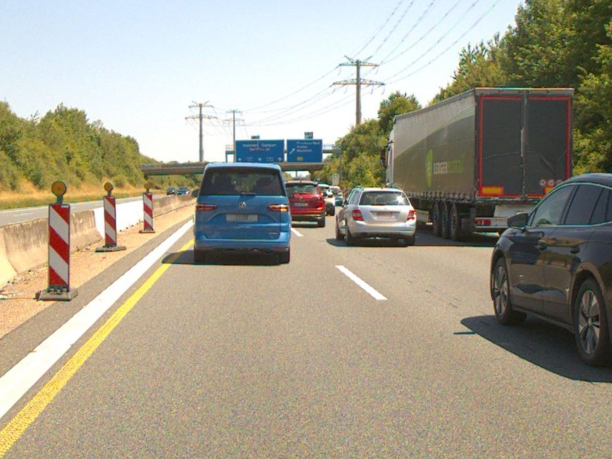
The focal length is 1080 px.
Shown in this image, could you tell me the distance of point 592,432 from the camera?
22.4ft

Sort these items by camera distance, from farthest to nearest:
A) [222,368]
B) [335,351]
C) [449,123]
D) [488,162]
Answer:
1. [449,123]
2. [488,162]
3. [335,351]
4. [222,368]

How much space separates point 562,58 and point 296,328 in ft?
190

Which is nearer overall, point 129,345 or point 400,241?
point 129,345

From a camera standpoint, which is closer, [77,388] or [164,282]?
[77,388]

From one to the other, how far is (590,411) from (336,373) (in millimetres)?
2176

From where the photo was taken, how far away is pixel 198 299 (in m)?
14.1

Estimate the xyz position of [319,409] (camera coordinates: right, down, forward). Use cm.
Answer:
(9, 116, 743)

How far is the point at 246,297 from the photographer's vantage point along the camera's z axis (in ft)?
47.4

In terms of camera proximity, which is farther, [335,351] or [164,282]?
[164,282]

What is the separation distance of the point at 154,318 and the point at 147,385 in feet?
12.7

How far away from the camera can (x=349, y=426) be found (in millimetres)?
7029

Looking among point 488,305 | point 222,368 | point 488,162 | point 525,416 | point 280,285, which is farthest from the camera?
point 488,162

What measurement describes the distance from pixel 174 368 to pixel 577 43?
50003mm

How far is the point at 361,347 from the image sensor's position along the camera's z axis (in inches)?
405

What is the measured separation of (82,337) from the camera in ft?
34.8

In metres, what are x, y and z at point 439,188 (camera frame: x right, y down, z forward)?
(4.01, -1.17, 32.51)

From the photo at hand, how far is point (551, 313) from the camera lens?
10.5 meters

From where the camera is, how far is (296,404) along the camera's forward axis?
7.60m

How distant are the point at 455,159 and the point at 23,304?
18532 millimetres

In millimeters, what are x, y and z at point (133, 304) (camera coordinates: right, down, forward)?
(-2143, 890, 13503)

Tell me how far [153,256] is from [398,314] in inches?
412

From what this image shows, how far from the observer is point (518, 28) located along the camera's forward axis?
76151 mm
